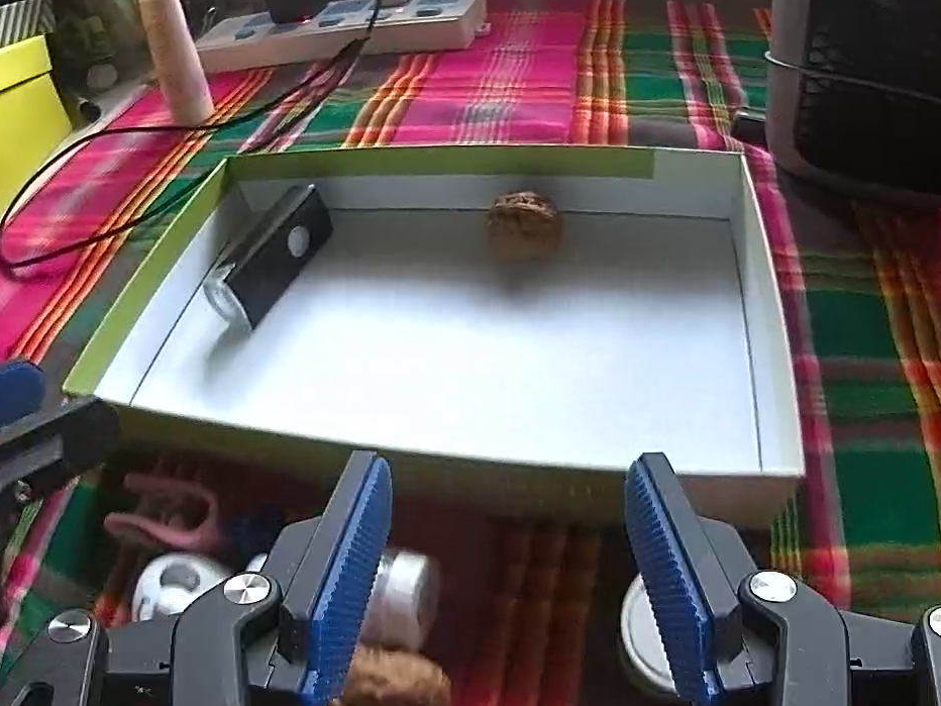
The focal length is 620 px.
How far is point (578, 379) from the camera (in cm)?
21.0
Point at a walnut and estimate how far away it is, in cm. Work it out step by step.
Pixel: (526, 224)
Opposite edges: (489, 228), (563, 225)
Span in the image = sqrt((563 - 489)^2 + (228 - 225)^2) = 74 px
True span ≈ 2.9 cm
Distance = focal length * true span / span in the image = 620 * 2.9 / 74 = 24.3 cm
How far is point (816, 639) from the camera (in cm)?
6.4
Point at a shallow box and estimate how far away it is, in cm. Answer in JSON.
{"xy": [504, 389], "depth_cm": 21.0}
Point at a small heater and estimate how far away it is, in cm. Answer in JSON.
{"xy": [891, 19], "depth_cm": 19.8}
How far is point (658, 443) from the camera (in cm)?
18.9
